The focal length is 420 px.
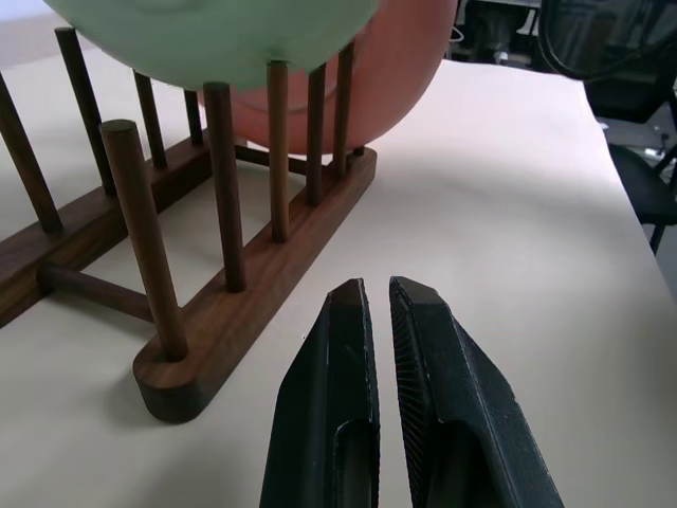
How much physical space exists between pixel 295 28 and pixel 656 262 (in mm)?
239

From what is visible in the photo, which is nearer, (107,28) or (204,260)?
(107,28)

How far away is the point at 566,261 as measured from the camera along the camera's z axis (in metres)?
0.236

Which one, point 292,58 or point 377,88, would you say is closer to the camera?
point 292,58

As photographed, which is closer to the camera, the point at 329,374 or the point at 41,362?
the point at 329,374

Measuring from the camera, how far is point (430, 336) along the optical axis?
0.240ft

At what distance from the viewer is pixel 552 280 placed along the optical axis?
0.221 m

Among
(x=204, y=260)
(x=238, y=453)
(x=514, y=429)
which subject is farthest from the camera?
(x=204, y=260)

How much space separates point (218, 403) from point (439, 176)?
22.7 centimetres

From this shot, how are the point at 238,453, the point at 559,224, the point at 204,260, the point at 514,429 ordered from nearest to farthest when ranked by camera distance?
1. the point at 514,429
2. the point at 238,453
3. the point at 204,260
4. the point at 559,224

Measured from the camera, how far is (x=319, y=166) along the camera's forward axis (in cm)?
21.9

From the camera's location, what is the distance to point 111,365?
15.9 cm

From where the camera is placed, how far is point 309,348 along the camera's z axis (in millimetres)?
74

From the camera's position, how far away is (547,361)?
17.7cm

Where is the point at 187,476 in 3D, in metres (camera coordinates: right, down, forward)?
(-0.047, 0.069, 0.129)

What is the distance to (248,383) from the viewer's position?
0.158 m

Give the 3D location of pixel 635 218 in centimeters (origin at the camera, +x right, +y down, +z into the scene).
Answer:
(20.3, -2.6, 28.4)

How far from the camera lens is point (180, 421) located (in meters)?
0.143

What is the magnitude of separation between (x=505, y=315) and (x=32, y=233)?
226mm

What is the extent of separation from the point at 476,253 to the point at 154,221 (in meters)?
0.175

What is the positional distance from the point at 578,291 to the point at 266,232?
16.3cm

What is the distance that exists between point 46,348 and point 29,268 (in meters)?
0.039

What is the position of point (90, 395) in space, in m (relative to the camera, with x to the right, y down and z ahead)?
(-0.089, 0.050, 0.148)
